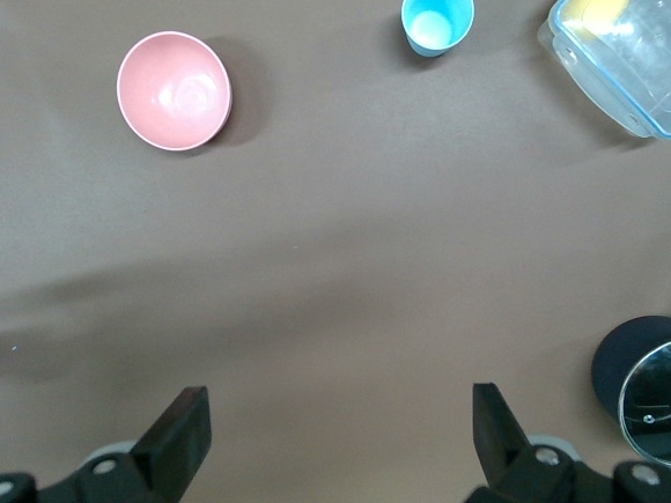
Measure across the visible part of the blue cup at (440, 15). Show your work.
True size ≈ 8.2 cm
Opposite edges: (402, 15), (473, 15)
Size in pixels = 473 - 402 = 71 px
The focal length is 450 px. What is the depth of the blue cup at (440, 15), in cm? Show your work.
Distance = focal length × true size / size in pixels = 450 × 8.2 / 71 = 52.0 cm
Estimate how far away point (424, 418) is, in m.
0.63
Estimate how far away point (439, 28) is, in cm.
54.3
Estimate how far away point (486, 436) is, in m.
0.13
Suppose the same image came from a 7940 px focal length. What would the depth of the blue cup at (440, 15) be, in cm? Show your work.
Distance = focal length × true size / size in pixels = 7940 × 8.2 / 71 = 917.0 cm
